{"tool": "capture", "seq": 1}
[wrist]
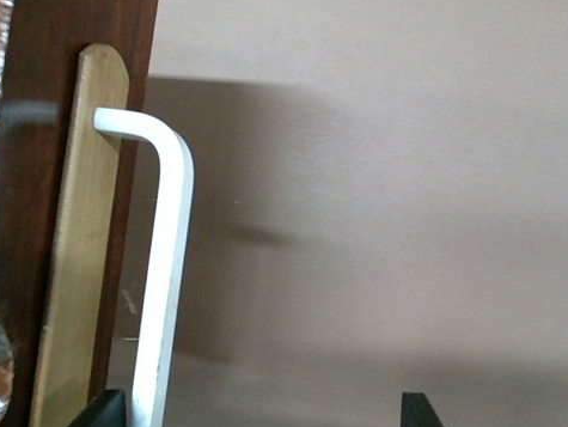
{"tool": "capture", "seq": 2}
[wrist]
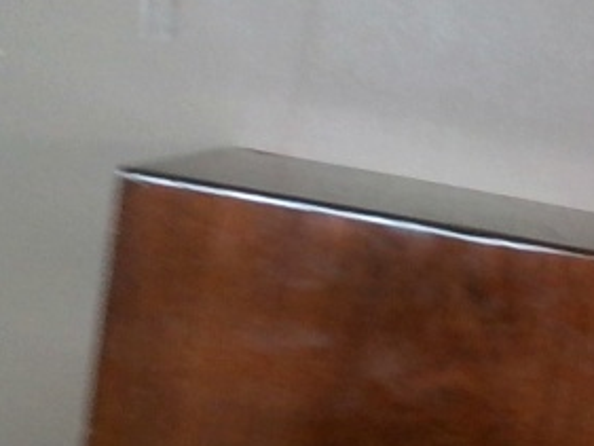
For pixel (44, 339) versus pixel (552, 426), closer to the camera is pixel (552, 426).
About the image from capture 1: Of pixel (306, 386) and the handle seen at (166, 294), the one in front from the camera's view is the handle seen at (166, 294).
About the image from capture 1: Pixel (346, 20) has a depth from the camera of 29 centimetres.
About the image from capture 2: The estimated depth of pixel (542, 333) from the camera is 33 centimetres.
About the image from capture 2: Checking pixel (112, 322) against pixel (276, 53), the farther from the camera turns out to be pixel (276, 53).
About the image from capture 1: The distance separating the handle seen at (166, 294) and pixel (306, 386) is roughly 17 centimetres.
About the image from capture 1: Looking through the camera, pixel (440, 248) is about 27 centimetres away.
